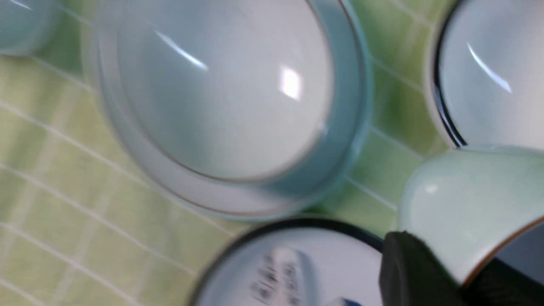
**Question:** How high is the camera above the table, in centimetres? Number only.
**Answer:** 27.9

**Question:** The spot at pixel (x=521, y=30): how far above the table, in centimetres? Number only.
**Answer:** 2.6

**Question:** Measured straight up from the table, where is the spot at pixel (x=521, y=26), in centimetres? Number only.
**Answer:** 2.6

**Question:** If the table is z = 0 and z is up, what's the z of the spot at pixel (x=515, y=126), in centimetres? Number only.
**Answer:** 2.1

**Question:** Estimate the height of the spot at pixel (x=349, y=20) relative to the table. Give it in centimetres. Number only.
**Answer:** 1.6

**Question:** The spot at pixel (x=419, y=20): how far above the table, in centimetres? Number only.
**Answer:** 0.0

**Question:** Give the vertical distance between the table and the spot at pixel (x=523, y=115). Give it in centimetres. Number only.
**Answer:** 2.1

